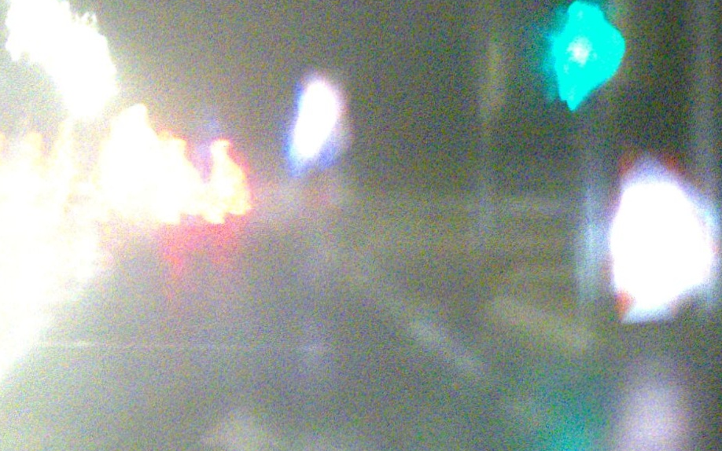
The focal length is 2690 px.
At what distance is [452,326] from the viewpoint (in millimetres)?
23127

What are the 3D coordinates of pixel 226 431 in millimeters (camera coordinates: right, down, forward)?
(-700, 1067, 14014)

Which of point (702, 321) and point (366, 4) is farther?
point (366, 4)

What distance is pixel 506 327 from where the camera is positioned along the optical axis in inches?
918

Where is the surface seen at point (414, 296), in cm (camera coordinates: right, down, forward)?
(56, 73, 2797)

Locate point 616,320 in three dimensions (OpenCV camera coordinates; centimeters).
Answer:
(219, 81, 2328)

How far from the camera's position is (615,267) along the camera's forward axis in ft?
76.8

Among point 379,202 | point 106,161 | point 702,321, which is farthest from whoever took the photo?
point 106,161

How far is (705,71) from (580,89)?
3.55 feet

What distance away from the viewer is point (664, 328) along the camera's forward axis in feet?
70.0

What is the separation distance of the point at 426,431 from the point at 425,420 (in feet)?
1.47

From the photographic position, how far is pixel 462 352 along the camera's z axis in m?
20.1

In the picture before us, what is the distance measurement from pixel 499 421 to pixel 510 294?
8566mm

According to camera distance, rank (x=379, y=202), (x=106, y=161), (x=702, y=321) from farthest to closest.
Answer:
(x=106, y=161) → (x=379, y=202) → (x=702, y=321)

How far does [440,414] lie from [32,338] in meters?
6.01

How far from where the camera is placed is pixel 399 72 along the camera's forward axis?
212ft

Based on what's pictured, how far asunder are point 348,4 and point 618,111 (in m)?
38.0

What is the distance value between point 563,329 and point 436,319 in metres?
1.38

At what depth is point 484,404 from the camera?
1552cm

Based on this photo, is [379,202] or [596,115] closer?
[596,115]

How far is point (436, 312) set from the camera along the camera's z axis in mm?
24433

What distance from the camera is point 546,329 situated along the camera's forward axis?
76.7ft
